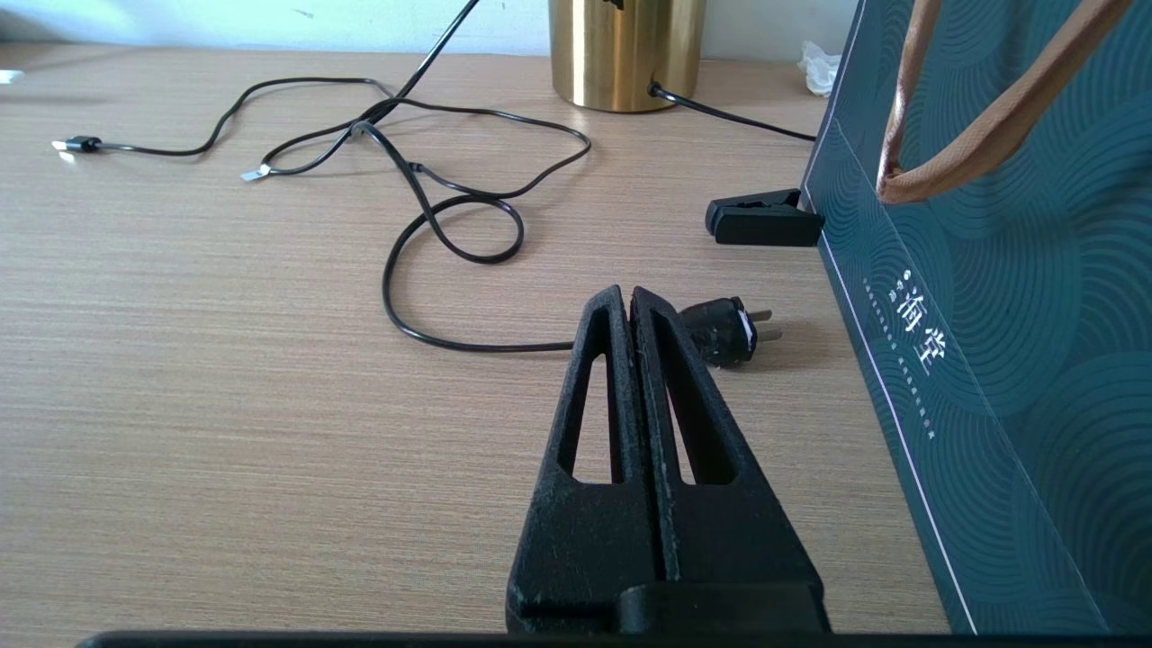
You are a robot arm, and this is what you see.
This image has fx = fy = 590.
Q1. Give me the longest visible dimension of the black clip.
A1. about 6.7 cm

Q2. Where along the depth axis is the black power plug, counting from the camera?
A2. about 26.6 cm

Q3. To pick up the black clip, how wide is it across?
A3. about 3.1 cm

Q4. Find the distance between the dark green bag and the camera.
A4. about 19.0 cm

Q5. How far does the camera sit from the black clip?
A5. about 33.6 cm

